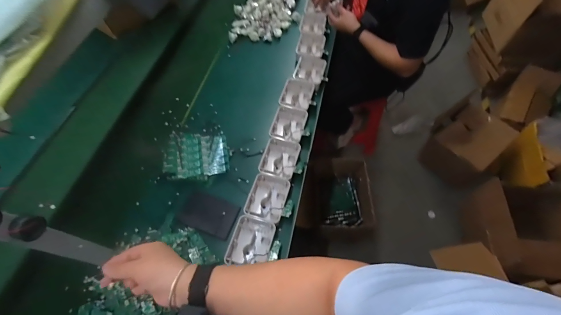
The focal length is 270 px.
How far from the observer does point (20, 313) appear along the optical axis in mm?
687

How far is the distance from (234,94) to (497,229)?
1194mm

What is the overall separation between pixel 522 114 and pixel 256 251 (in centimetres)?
168.1

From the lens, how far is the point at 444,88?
151.8 centimetres

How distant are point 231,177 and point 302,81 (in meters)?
0.413

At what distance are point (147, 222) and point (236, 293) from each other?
0.528m

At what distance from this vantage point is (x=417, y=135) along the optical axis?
5.431 ft

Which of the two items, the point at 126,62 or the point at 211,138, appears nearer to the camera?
the point at 211,138

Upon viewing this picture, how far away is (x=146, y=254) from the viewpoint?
1.353 ft

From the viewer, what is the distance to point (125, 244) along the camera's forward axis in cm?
65.5

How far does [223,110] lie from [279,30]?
394 mm

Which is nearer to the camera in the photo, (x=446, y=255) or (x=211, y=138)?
(x=211, y=138)

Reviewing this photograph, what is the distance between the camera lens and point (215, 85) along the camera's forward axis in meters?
0.987

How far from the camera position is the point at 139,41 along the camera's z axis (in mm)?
1162

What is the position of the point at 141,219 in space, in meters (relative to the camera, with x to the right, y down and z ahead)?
(-0.404, 0.180, 0.777)

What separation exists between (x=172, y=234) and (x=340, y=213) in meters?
0.804

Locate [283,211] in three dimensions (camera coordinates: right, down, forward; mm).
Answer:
(8, 141, 700)

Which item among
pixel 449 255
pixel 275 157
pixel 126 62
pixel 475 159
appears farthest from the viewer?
pixel 449 255

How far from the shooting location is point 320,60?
0.972m

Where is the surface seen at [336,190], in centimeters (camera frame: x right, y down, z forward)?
(27.6, 16.2, 132.1)

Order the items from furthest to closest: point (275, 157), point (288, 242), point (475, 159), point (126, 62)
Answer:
point (475, 159) > point (126, 62) > point (275, 157) > point (288, 242)

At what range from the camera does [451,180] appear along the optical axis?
1.408 meters

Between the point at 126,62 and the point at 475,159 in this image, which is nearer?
the point at 126,62
